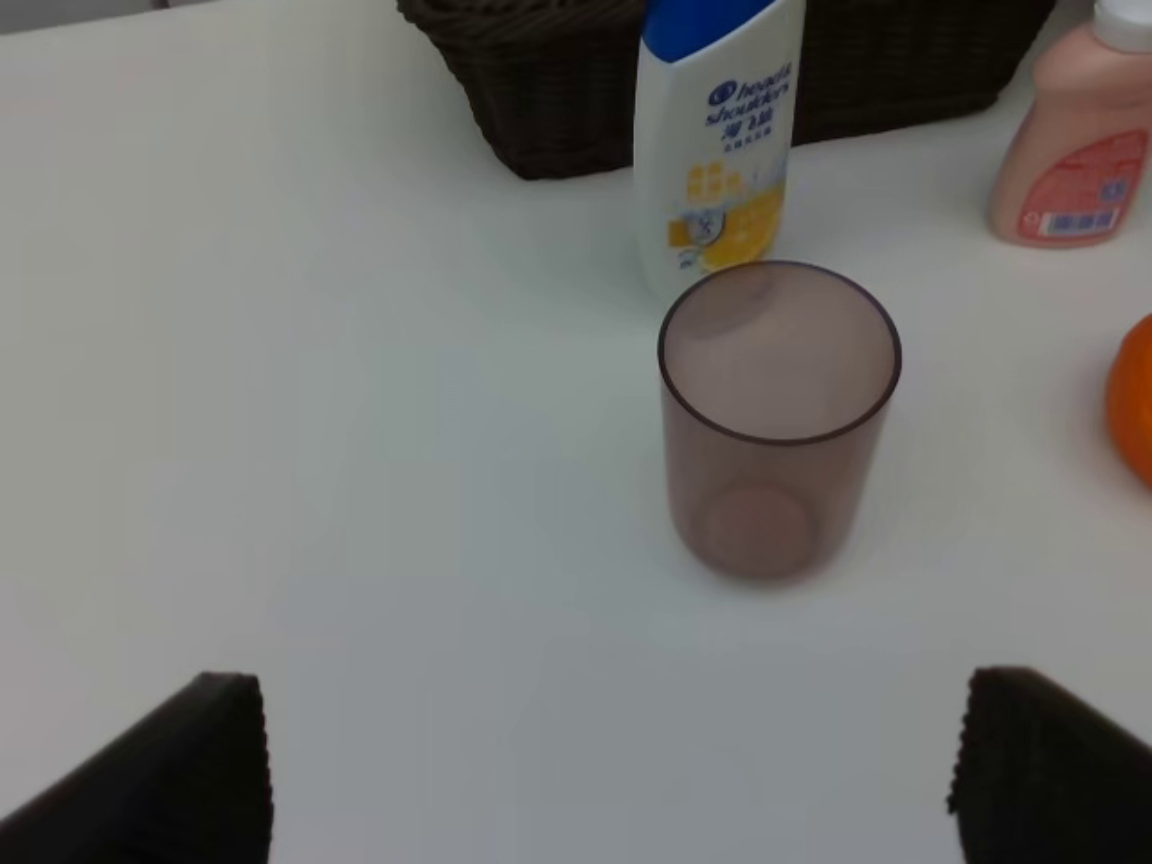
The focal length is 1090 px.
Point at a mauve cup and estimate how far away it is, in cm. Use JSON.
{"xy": [782, 360], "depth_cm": 36.2}
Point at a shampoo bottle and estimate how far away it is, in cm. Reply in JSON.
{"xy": [717, 58], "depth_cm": 34.3}
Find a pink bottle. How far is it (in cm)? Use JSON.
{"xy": [1077, 157], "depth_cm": 43.7}
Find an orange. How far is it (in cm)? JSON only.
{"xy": [1129, 382], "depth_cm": 38.9}
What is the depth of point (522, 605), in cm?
38.9
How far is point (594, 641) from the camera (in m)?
0.379
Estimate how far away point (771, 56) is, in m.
0.348
